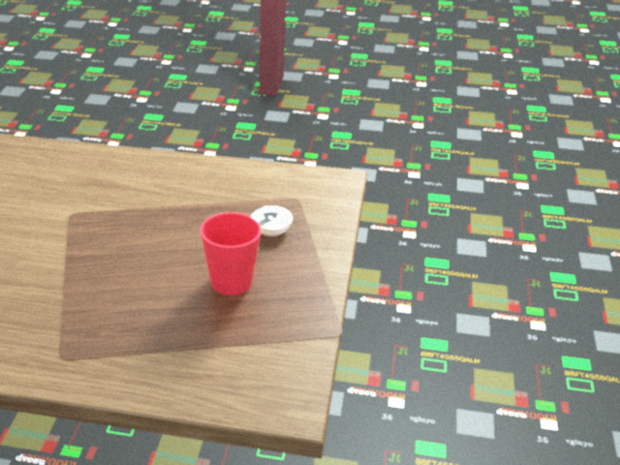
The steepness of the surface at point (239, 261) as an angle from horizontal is 82°.
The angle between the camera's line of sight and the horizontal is 35°.
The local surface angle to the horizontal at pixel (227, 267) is 82°.
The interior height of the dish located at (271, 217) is 0.016 m.
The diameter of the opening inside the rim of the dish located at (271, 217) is 0.056 m.
